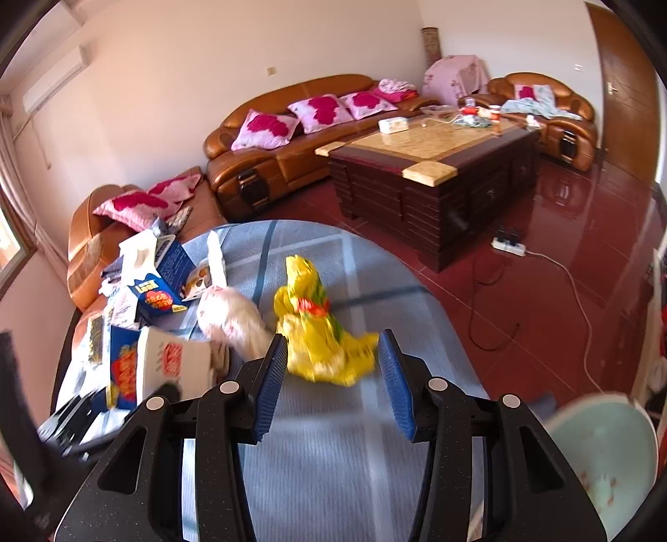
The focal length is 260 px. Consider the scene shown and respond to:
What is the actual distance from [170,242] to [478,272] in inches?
42.12

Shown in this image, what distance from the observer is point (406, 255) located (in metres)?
1.14

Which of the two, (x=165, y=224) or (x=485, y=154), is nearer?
(x=485, y=154)

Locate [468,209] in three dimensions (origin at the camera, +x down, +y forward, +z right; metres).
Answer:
(-0.264, 0.928, 0.568)

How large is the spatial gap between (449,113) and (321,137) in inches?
37.82

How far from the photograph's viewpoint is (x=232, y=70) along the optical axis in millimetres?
1825

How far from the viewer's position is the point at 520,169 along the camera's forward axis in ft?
3.46

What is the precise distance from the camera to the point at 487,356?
699 mm

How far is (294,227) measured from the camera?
1.124 ft

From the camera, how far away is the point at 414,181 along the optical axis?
0.84 metres

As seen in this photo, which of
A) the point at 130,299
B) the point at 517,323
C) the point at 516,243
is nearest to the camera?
the point at 130,299

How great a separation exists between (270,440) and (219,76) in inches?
111.81

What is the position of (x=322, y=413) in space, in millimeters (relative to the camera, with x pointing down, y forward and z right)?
(97, 161, -5)

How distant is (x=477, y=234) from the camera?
1.10m

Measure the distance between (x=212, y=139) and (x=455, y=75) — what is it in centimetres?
284.0

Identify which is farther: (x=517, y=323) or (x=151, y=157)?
(x=151, y=157)

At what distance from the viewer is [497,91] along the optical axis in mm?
1944

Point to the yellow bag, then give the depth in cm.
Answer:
[323,334], 16.5 cm
